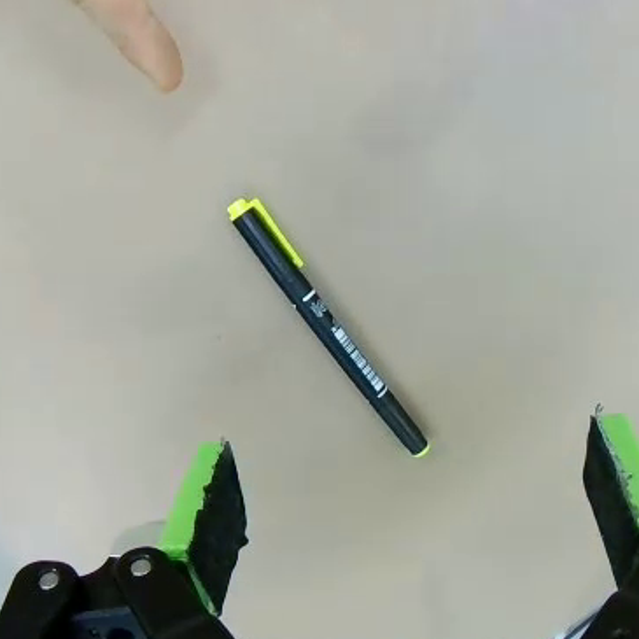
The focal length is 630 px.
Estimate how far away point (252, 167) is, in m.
0.253
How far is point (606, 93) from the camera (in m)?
0.242
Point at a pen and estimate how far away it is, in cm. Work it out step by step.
Location: (251, 217)
Opposite edges: (237, 199), (420, 456)
Span in the image = √((420 − 237)² + (456 − 199)²) = 315 px
Actual span ≈ 13.4 cm
Depth = focal length × actual span / span in the image = 630 × 13.4 / 315 = 26.8 cm
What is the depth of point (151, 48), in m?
0.176
